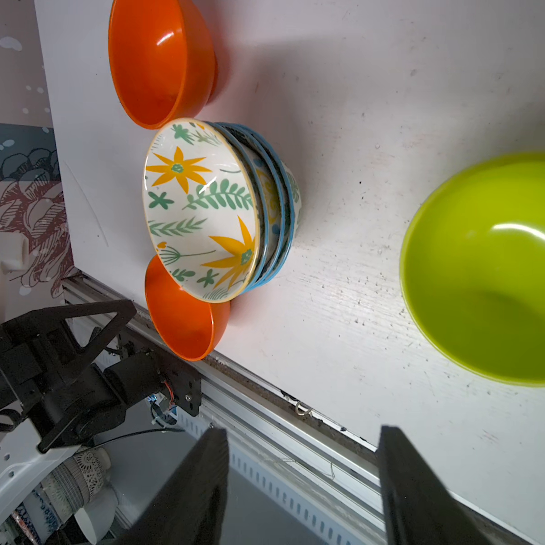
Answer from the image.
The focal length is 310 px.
[request] How should the jaws travel relative to themselves to get to the lime green bowl at (541, 258)? [m] Count right and up and forward as positive.
[reply] [+0.141, +0.013, +0.103]
[request] how far is the orange bowl at (160, 44) off the gripper centerline, left or right? [m] Use signs: + is right.
[reply] -0.137
[request] How much does the wrist need to advance for the fingertips to be even with the orange bowl at (160, 44)? [m]
[reply] 0.285
